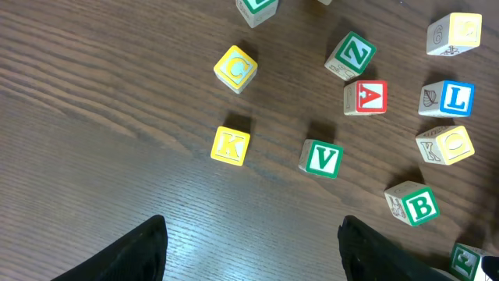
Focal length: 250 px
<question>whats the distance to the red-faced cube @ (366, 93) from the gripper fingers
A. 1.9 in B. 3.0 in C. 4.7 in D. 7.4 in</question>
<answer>D</answer>
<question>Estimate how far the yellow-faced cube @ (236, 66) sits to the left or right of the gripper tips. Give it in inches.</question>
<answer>Left: 0.5 in</answer>
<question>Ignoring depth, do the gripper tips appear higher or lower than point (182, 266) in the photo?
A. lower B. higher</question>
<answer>B</answer>
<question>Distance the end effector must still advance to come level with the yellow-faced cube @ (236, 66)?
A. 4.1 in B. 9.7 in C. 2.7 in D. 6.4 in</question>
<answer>D</answer>
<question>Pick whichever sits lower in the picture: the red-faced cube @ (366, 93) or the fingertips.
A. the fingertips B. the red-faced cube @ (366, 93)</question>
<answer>A</answer>
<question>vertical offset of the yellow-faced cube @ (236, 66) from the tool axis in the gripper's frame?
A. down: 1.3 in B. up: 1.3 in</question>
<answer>B</answer>
